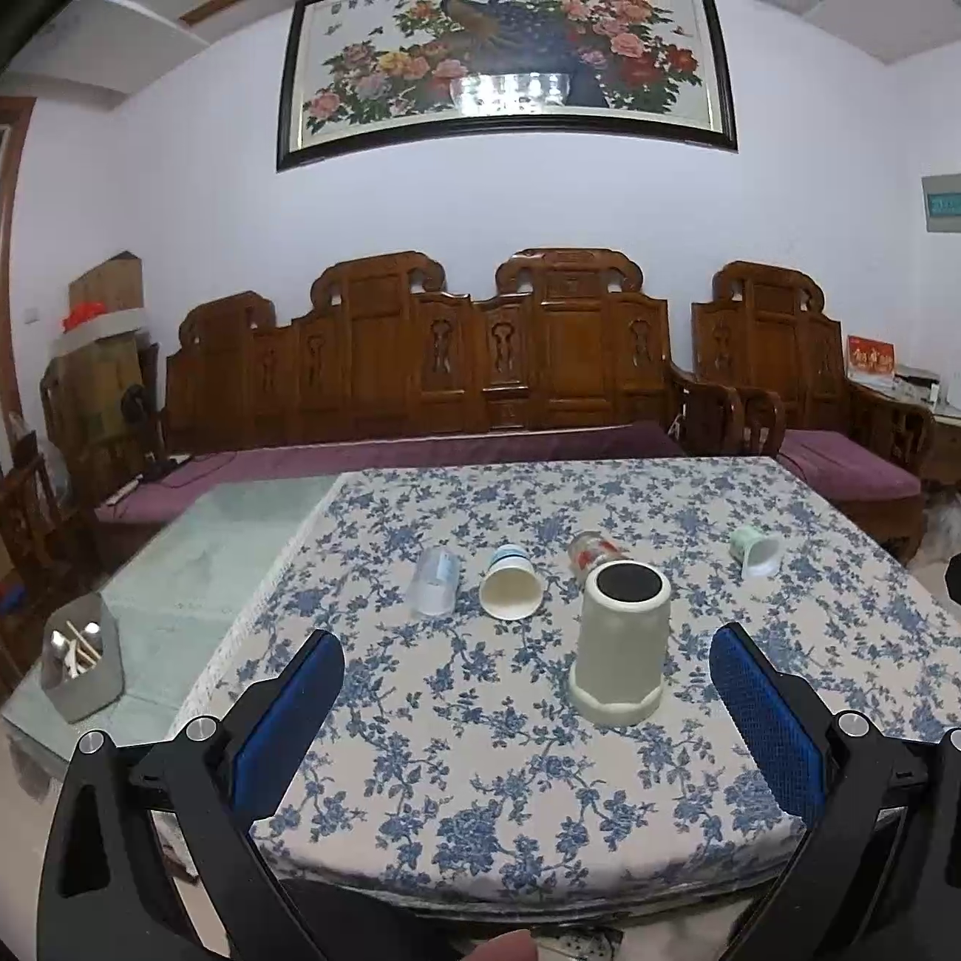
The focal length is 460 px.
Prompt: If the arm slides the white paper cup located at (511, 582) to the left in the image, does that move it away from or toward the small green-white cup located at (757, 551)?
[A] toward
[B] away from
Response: B

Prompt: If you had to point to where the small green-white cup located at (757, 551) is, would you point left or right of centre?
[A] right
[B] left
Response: A

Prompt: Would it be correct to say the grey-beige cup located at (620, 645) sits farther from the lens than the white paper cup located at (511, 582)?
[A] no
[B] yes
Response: A

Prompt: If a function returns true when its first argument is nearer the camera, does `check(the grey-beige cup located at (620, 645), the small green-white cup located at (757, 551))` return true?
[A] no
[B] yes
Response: B

